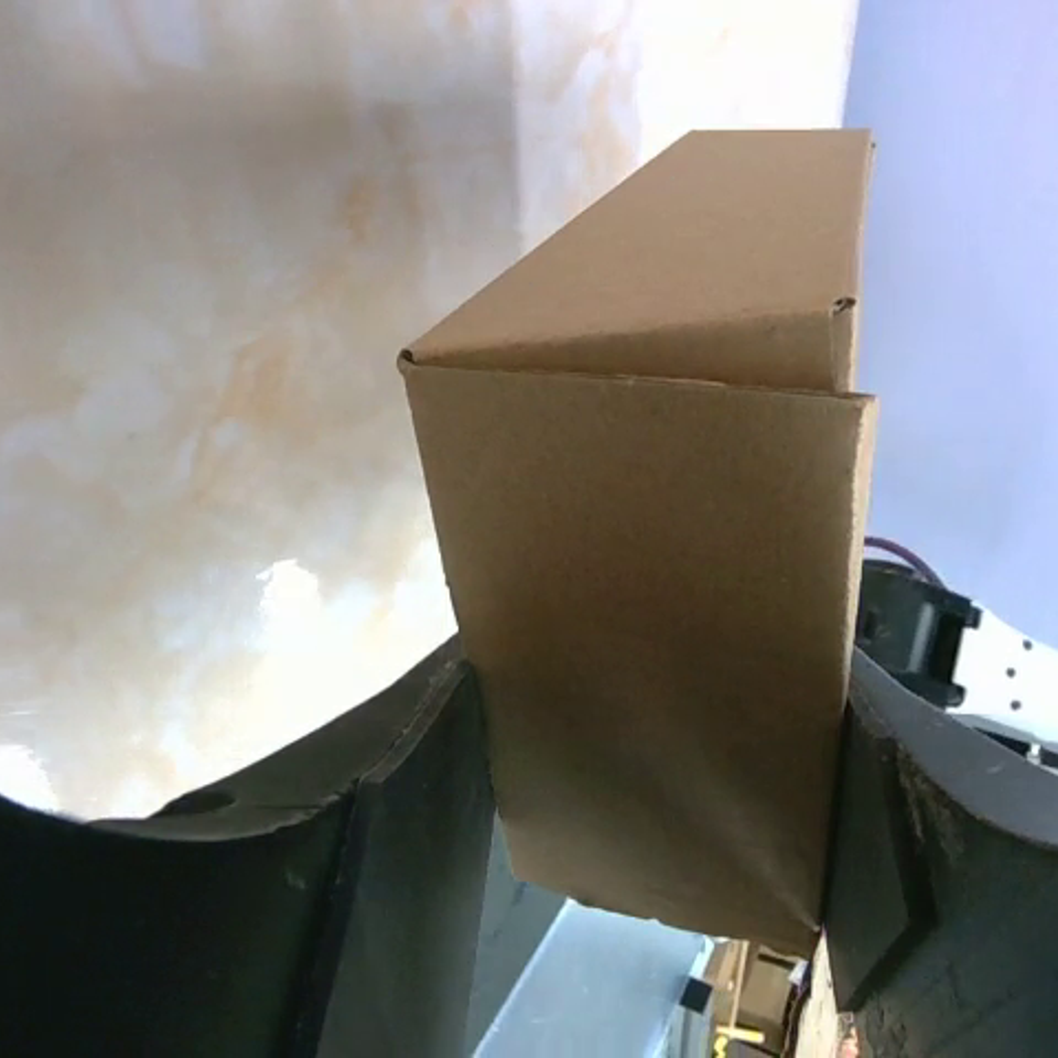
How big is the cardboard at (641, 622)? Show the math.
Actual size ~ 12.8 cm
Opposite edges: (634, 176), (646, 916)
Size in the image = sqrt((646 - 634)**2 + (916 - 176)**2) = 740 px
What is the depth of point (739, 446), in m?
0.09
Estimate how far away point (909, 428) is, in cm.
76.3
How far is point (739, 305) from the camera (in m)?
0.09
